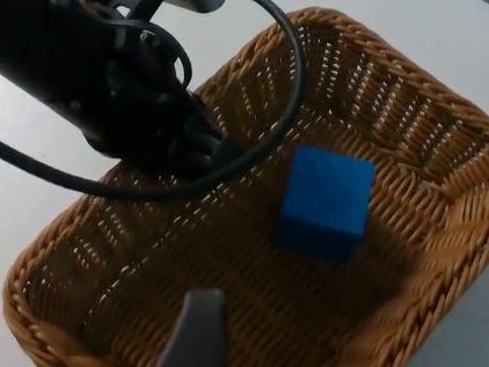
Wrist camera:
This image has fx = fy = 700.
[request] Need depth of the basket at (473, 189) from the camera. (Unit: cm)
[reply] 46.4 cm
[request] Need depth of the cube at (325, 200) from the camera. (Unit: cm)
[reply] 42.6 cm
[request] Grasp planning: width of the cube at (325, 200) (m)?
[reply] 0.050 m
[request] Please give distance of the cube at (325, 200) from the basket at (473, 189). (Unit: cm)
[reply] 11.1 cm
